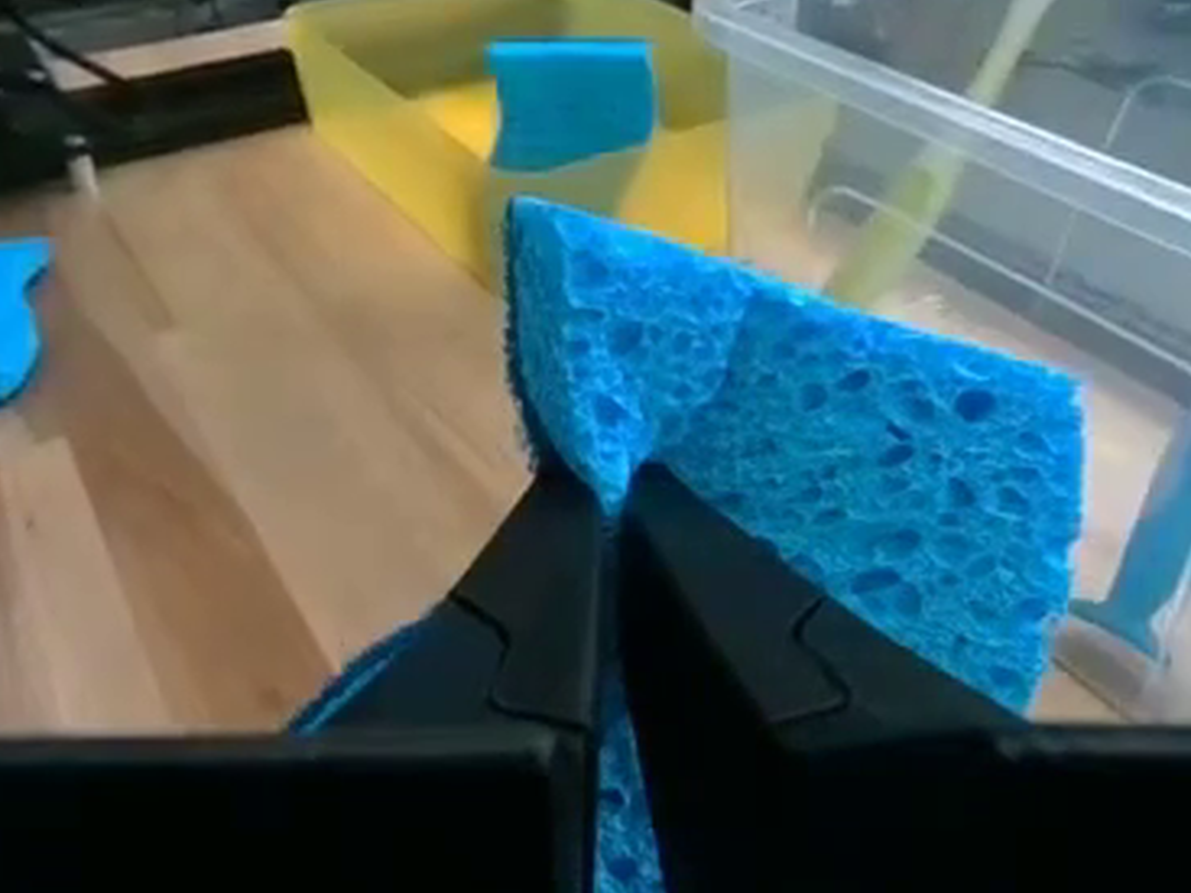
What width must the gripper clear to close on the bright-blue sponge at pixel (572,79)?
1) 39 mm
2) 60 mm
3) 26 mm
2) 60 mm
Please estimate how far the yellow bin at pixel (391,43) lies from the bright-blue sponge at pixel (572,79).
1) 450 mm
2) 830 mm
3) 244 mm
4) 132 mm
3) 244 mm
